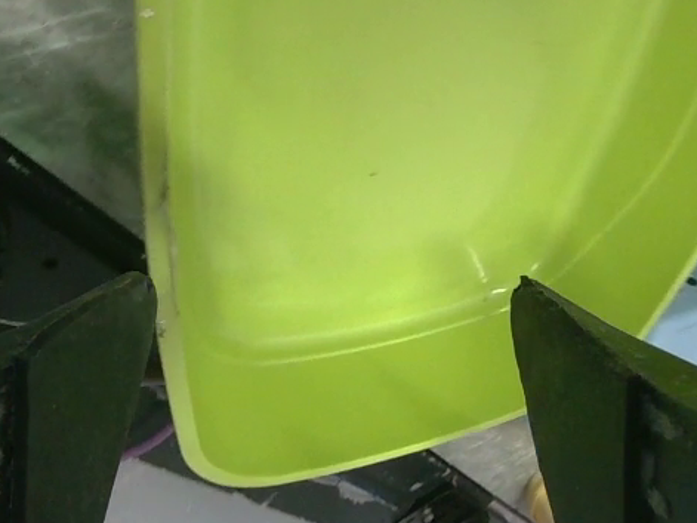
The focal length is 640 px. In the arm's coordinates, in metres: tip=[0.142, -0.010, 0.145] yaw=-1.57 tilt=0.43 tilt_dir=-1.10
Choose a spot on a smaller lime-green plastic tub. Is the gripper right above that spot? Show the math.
Smaller lime-green plastic tub: pixel (486, 45)
Going straight down, the gripper lands at: (205, 38)
Error right in the image ≈ 0.130 m
Error up in the image ≈ -0.024 m
Image right, in the arm's axes = (cos(yaw), sin(yaw)) = (cos(-1.57), sin(-1.57)) = (0.001, -1.000)
Image up, in the arm's axes = (-sin(yaw), cos(yaw)) = (1.000, 0.001)
Move = error right × image right + error up × image up = 0.130 × (0.001, -1.000) + (-0.024) × (1.000, 0.001) = (-0.024, -0.130) m
New position = tip + move = (0.142, -0.010) + (-0.024, -0.130) = (0.118, -0.140) m
Length of the move = √((-0.024)² + (-0.130)²) = 0.132 m
Lined up (within 0.02 m)? 0.132 ≥ 0.02, so no
